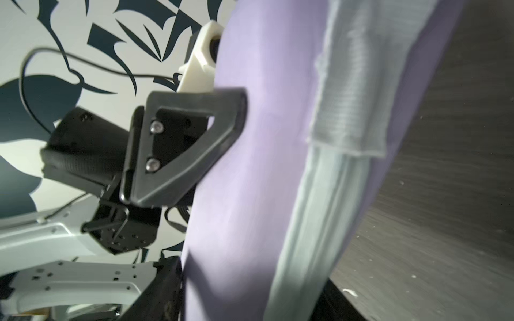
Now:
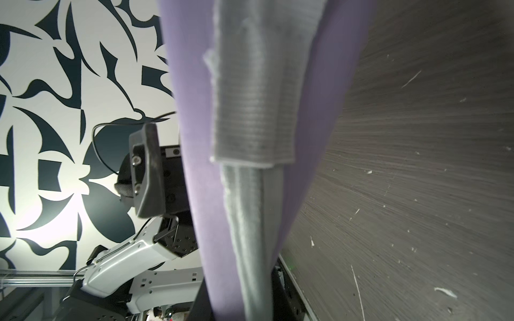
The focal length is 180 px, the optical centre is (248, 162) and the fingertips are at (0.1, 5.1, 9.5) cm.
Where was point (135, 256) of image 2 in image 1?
[42, 244]
